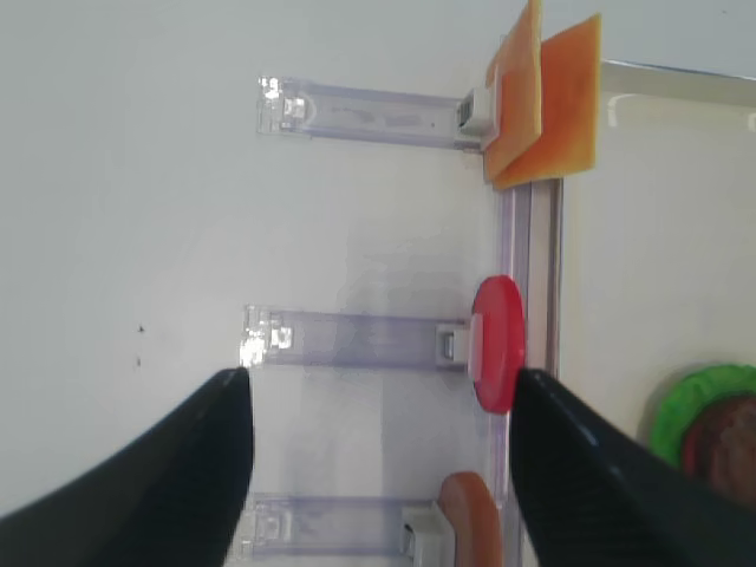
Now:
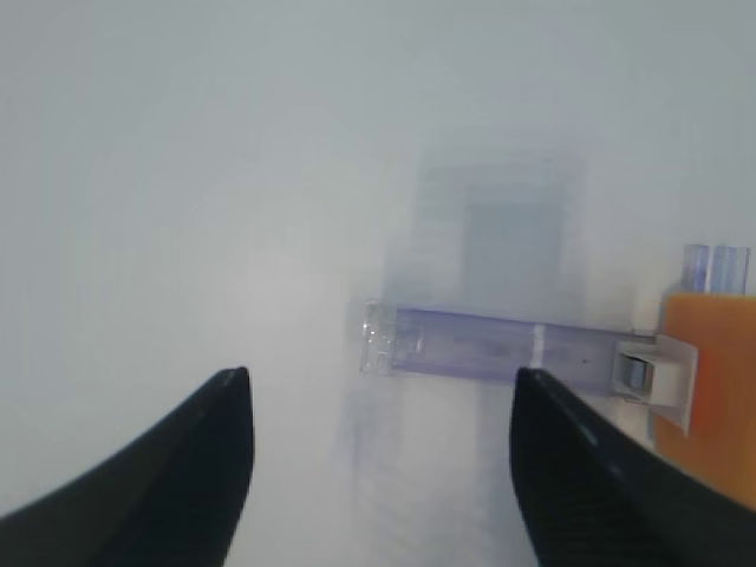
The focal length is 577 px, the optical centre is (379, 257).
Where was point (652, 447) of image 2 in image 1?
[487, 186]
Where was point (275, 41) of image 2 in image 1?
out of view
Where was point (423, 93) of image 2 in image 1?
out of view
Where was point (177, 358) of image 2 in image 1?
[95, 128]
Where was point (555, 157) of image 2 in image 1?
out of view
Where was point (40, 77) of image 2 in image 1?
out of view
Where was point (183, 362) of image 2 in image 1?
[100, 131]
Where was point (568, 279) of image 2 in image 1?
[415, 61]
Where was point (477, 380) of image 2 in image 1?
[350, 141]
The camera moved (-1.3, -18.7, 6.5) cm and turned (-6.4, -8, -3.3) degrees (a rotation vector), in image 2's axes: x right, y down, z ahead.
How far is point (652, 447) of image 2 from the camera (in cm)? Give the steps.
In image 1: (487, 186)
Lens distortion: small
Without the rotation = (487, 186) rotated by (6.4, 8, 3.3) degrees = (583, 124)
Disparity in y = 124 - 447 = -323 px
Pixels from centre = 124 - 257 = -133 px
Depth = (focal length * move down - pixels from centre * move ahead) / disparity = (577 * (-18.7) - (-133) * 6.5) / (-323) = (-10789.9 - (-864.5)) / (-323) = -9925.4 / (-323) = 30.7 cm
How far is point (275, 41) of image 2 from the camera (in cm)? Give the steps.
In image 1: out of view, so can't triangulate
Estimated depth ~ 30.8 cm
